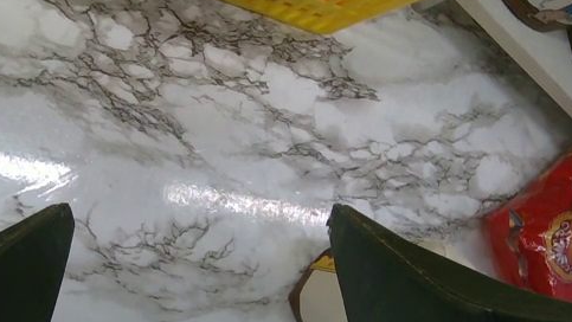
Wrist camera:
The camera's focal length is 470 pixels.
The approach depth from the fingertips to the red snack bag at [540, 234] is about 14 cm.
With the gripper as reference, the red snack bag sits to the right.
